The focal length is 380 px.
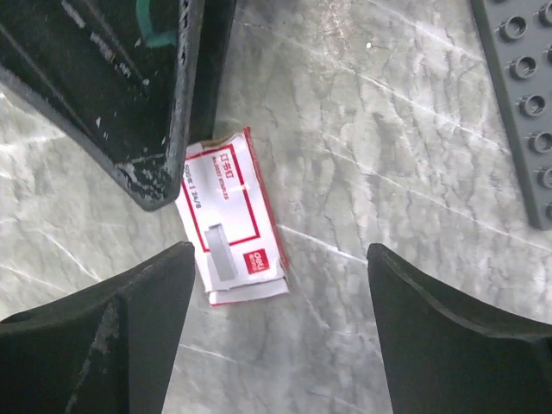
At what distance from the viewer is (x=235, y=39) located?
0.163 metres

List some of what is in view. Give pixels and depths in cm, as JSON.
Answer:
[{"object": "marble table", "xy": [429, 220], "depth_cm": 17.2}]

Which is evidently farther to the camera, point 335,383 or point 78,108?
point 335,383

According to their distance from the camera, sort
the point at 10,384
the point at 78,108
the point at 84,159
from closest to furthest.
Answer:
1. the point at 10,384
2. the point at 78,108
3. the point at 84,159

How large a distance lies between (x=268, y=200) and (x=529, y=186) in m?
0.117

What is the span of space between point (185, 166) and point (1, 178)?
90mm

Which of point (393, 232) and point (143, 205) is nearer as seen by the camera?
point (143, 205)

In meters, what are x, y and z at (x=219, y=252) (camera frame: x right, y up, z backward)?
(-0.027, -0.022, -0.180)

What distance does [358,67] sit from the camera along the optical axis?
16.1 cm

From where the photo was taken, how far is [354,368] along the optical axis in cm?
19.0

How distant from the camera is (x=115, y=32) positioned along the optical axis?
0.300 ft

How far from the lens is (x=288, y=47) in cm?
16.2

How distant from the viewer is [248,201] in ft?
0.572

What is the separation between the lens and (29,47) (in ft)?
0.301

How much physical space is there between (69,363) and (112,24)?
0.075 meters

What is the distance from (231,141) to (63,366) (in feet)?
0.387

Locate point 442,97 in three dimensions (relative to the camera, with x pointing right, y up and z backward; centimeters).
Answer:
(7.3, 4.8, -16.1)

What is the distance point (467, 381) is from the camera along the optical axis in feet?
0.204
